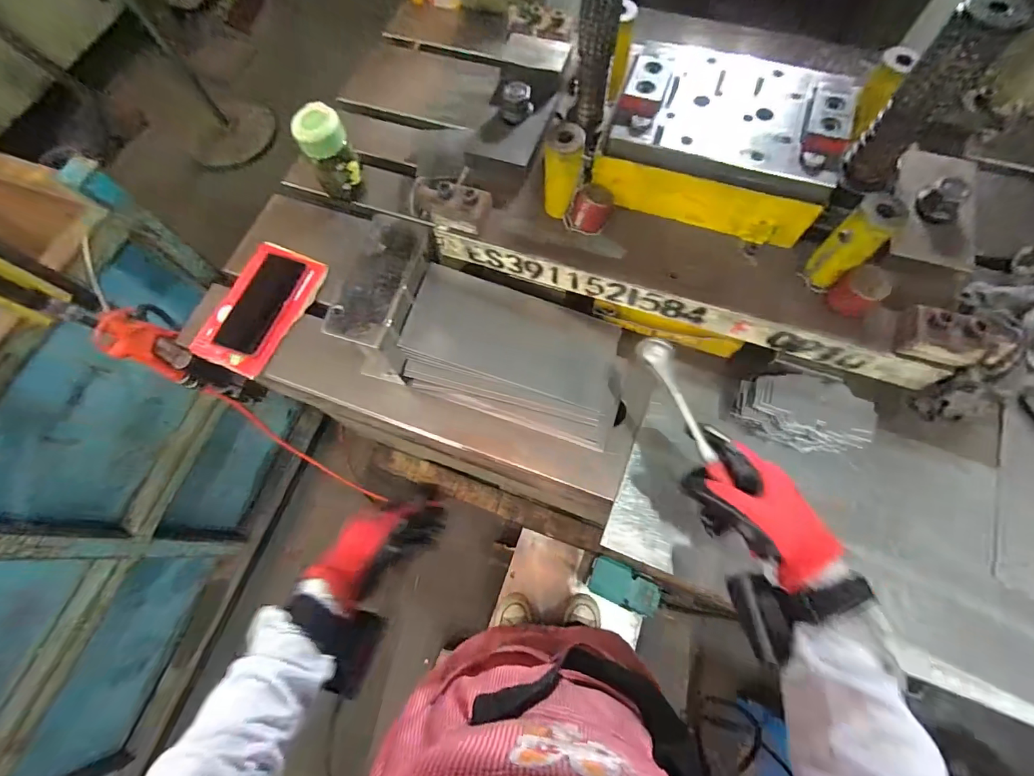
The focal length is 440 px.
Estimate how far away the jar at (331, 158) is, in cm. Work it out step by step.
Edge pixels: (303, 104), (356, 201)
Actual size ≈ 16.4 cm
Size in pixels = √((356 - 303)² + (201 - 104)²) = 111 px
Distance = focal length · actual size / size in pixels = 440 · 16.4 / 111 = 65.0 cm
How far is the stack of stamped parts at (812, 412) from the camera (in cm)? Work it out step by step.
Edge pixels: (733, 395), (876, 429)
Actual size ≈ 17.5 cm
Size in pixels = √((876 - 733)² + (429 - 395)²) = 147 px
Distance = focal length · actual size / size in pixels = 440 · 17.5 / 147 = 52.4 cm
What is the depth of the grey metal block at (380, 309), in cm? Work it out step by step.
Edge pixels: (396, 218), (363, 373)
Actual size ≈ 20.2 cm
Size in pixels = √((396 - 363)² + (373 - 218)²) = 158 px
Distance = focal length · actual size / size in pixels = 440 · 20.2 / 158 = 56.3 cm
